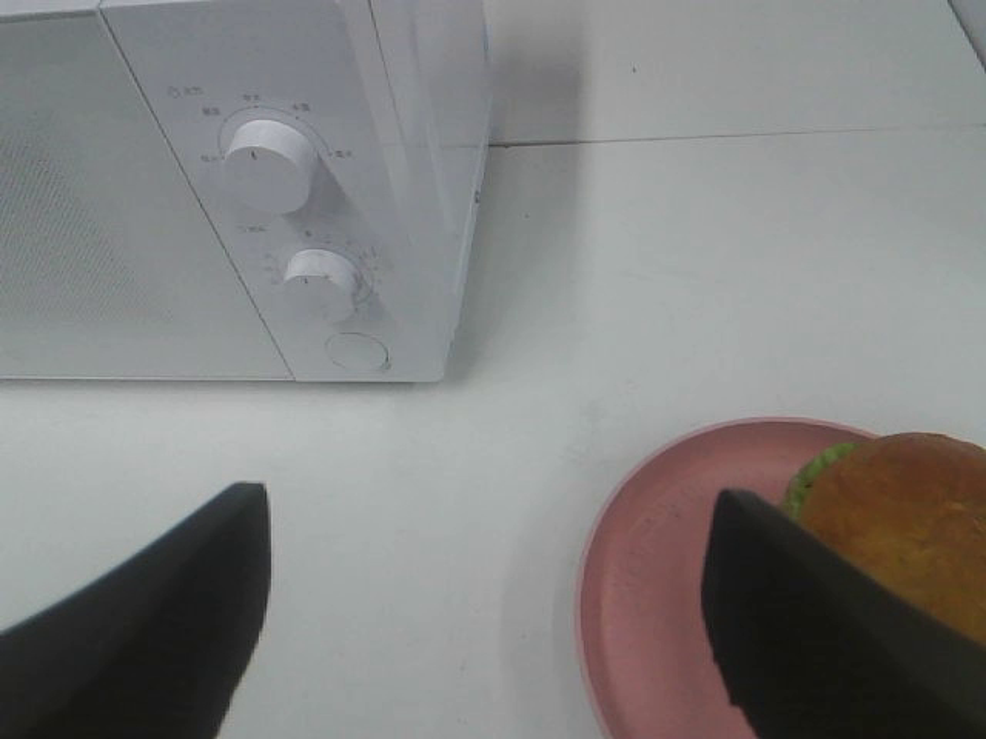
Shift needed to aim at the round pink plate @ (647, 602), excluding any forward motion? A rough figure will do. It needs 8 cm right and 18 cm down.
How far must the fingertips go to be at the glossy golden-brown bun @ (909, 516)? A rough figure will do. Approximately 22 cm.
Along the tool's pointing axis, how far past the tip is the round pink plate @ (647, 602)? A rough figure will do. That'd be 20 cm.
